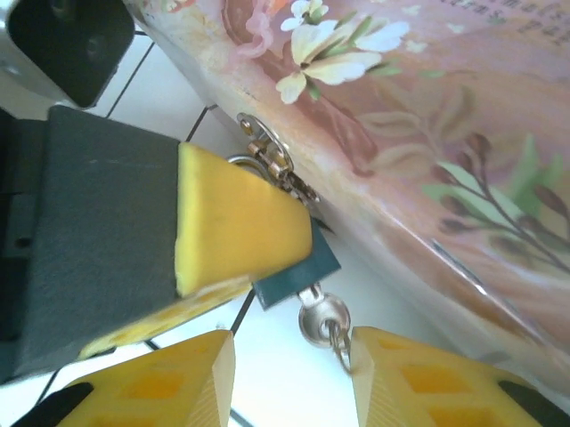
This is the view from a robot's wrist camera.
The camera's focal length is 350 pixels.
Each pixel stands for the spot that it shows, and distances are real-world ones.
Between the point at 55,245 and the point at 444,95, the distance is 3.4 in.
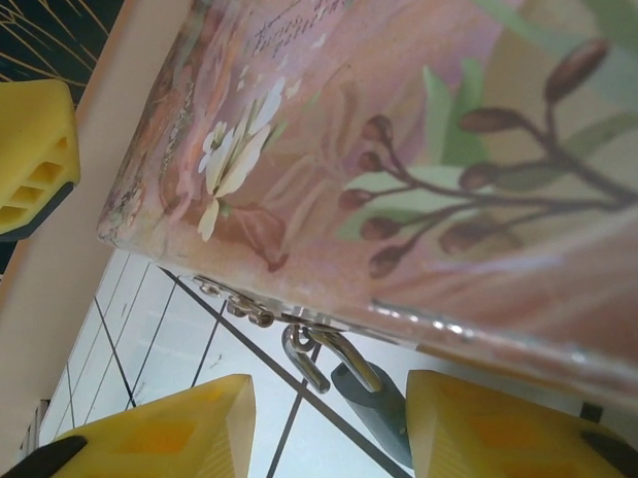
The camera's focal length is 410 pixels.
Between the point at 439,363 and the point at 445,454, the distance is 2.5 in.
